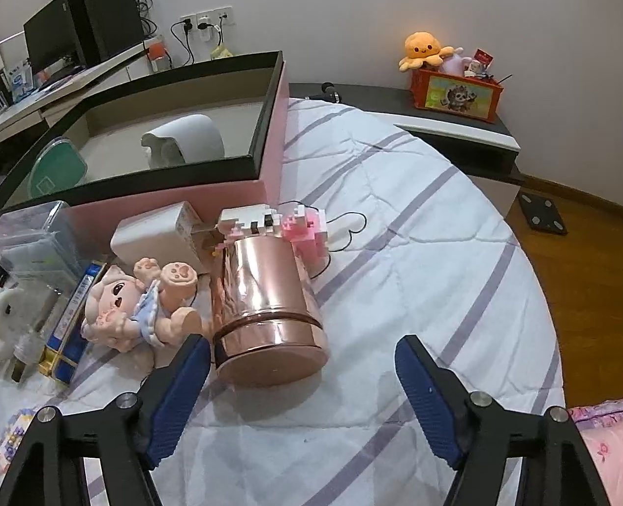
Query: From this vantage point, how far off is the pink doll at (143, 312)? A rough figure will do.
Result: I'd estimate 116 millimetres.
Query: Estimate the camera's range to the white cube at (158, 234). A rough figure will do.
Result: 137 millimetres or so.
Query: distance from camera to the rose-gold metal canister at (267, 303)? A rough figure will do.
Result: Maybe 109 millimetres.
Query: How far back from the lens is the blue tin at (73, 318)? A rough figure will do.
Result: The blue tin at (73, 318) sits about 130 millimetres away.
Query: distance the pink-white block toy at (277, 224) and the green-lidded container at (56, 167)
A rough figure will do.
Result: They're about 247 millimetres apart.
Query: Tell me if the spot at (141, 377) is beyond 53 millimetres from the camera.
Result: Yep.
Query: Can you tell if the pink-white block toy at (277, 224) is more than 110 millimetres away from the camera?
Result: Yep.
